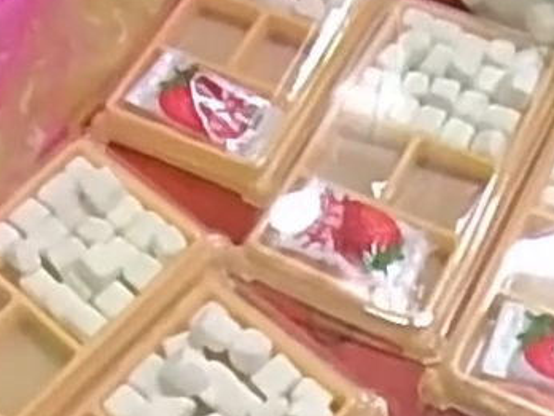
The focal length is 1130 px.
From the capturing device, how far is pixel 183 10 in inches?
18.06

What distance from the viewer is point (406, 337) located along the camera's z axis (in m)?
0.38

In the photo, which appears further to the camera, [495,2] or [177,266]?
[495,2]

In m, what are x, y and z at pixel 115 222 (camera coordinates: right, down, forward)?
(-0.058, 0.005, 0.408)

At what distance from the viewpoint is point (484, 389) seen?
0.37 meters

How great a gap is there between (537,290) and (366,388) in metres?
0.07

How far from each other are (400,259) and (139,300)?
0.09m

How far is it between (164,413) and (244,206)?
0.09m

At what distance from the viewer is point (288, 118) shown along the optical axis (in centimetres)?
43.0

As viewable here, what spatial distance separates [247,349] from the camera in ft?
1.24

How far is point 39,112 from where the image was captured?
1.393 ft

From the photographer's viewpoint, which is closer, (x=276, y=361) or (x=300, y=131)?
(x=276, y=361)

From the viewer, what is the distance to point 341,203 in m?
0.40

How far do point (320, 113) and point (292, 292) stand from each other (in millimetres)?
76

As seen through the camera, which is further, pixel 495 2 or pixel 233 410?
pixel 495 2

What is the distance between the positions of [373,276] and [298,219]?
3.4cm

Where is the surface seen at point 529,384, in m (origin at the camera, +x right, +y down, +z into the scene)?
(0.082, 0.057, 0.365)

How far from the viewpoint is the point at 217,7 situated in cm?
46.3

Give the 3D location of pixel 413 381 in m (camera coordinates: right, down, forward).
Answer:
(0.045, 0.058, 0.377)

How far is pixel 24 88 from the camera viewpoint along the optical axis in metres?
0.42

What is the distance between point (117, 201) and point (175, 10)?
0.305 feet
